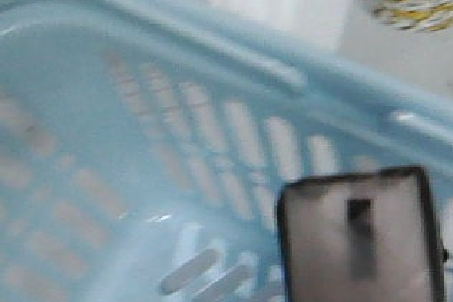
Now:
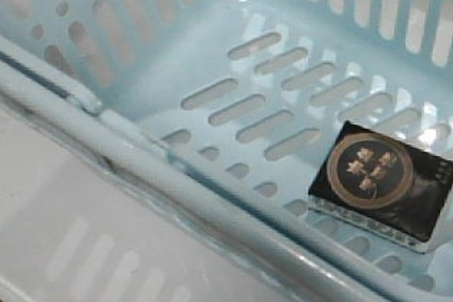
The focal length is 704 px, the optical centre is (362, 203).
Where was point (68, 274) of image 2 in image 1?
out of view
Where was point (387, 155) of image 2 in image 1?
out of view
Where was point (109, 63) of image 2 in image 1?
out of view
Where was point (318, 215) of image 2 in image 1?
out of view
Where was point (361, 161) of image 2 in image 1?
out of view
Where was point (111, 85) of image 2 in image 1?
out of view
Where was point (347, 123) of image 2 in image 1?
out of view
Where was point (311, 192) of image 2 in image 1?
out of view
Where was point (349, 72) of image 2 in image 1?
hidden
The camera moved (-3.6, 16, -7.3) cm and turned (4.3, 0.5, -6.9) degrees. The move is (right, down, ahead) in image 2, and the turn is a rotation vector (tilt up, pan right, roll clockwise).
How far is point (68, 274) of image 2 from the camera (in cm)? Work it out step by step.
Same point in image 1: out of view, so can't triangulate
Depth ~ 40.6 cm
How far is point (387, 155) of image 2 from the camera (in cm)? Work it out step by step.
Same point in image 1: out of view, so can't triangulate
Depth ~ 40.2 cm
